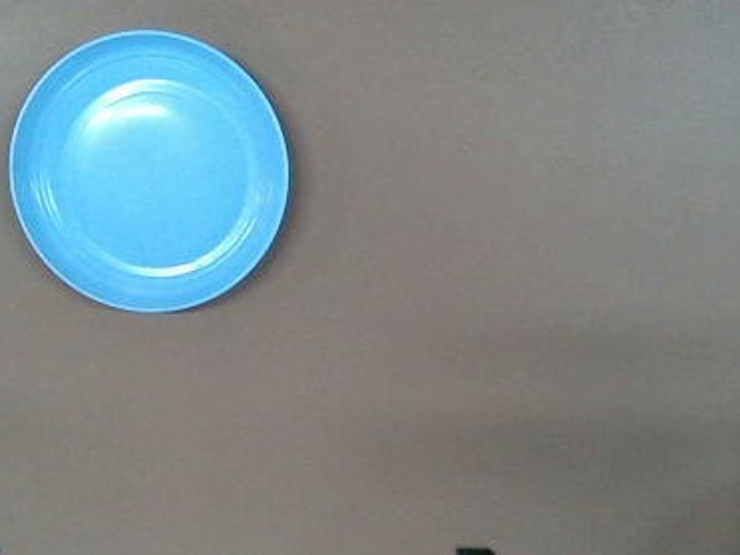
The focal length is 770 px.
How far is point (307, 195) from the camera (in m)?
0.569
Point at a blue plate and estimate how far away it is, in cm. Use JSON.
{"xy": [150, 164], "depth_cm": 56.1}
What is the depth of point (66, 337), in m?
0.589
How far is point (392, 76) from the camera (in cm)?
55.3
